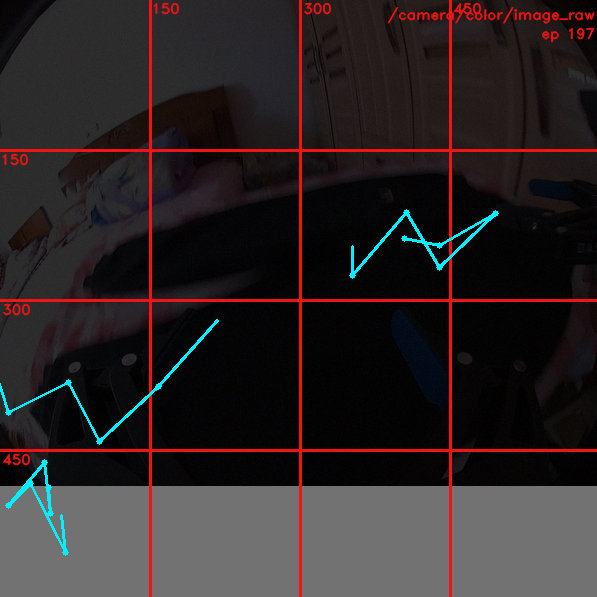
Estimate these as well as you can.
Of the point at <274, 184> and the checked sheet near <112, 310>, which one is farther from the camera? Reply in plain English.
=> Looks like the point at <274, 184>.
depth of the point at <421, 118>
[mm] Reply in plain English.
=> 553 millimetres from the camera.
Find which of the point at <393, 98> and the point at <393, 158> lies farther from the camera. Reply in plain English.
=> The point at <393, 158>, I'd say.
